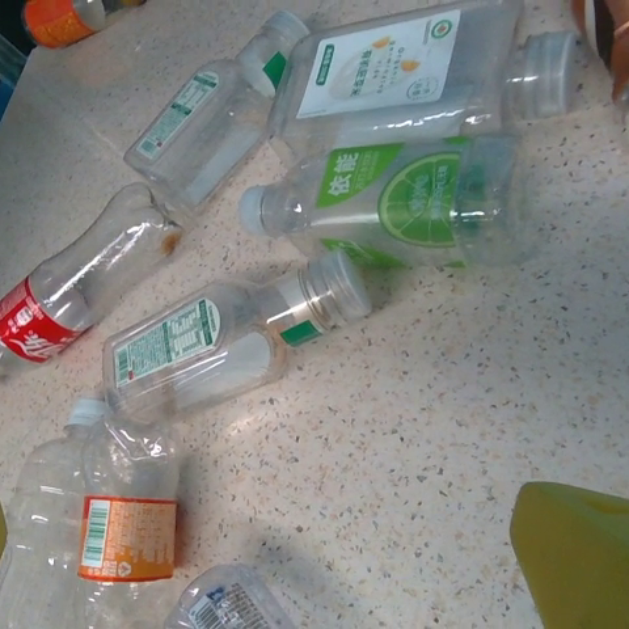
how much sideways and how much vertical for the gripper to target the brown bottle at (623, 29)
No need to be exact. Move 0.17m right and 0.09m up.
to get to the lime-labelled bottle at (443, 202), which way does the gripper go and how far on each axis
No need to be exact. It's 0.09m right, 0.02m up and 0.17m forward.
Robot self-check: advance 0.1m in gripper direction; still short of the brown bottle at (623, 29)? yep
